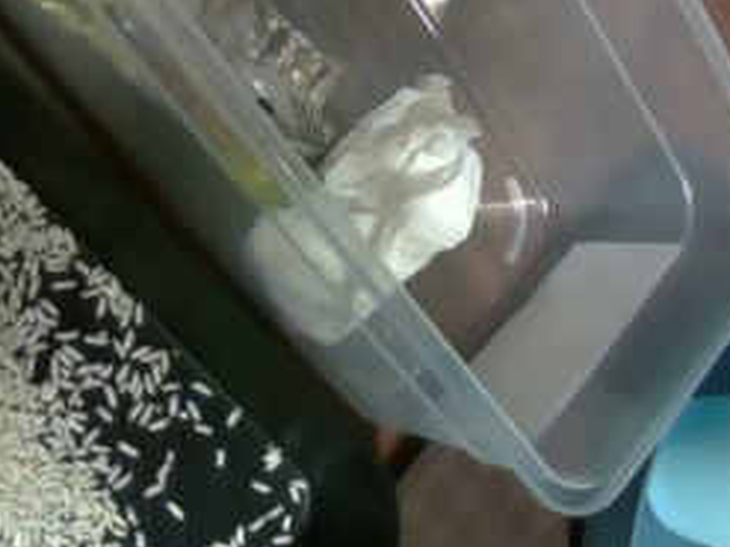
Verify: the spot at pixel (338, 468) has smaller depth from the camera than the spot at pixel (31, 530).
=> no
I want to know how far the spot at pixel (710, 125) is from the camera. Measure in mm. Roughly is fine.
=> The depth is 292 millimetres.
Next, the distance between the spot at pixel (710, 125) and the spot at pixel (31, 530). Measure in mm. Roughly is fine.
=> Roughly 231 millimetres.
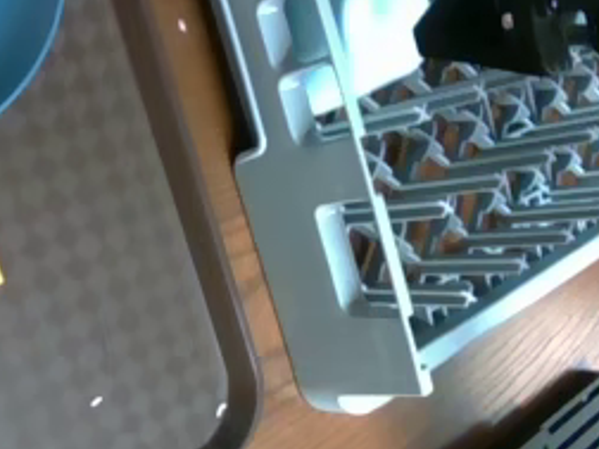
Verify: the spot at pixel (32, 112) has smaller depth from the camera than the spot at pixel (557, 29).
=> no
I want to know how far the spot at pixel (405, 10) is from the camera. Measure in mm. Roughly is fine.
=> The depth is 396 millimetres.
Next, the distance between the spot at pixel (34, 81) and the spot at pixel (566, 51). Measure in mm. Roughly is fine.
=> Roughly 247 millimetres.
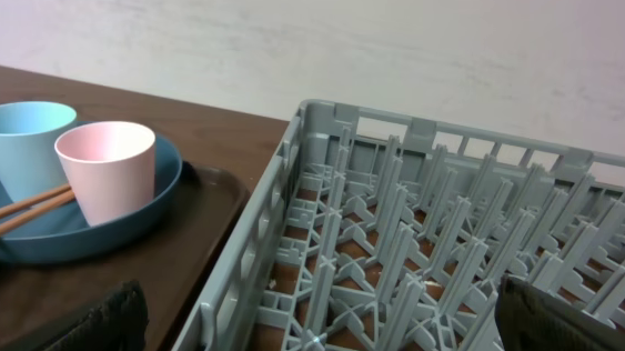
Verify: the spot at pixel (247, 283) has smaller depth from the camera than the spot at pixel (253, 57).
=> yes
I want to know how far the spot at pixel (42, 24) is from the camera. Measure in mm. Roughly is fine.
=> The depth is 604 millimetres.
Next, the distance between the spot at pixel (42, 24) and the spot at pixel (253, 57). Measure in mm. Roughly is fine.
=> Roughly 369 millimetres.
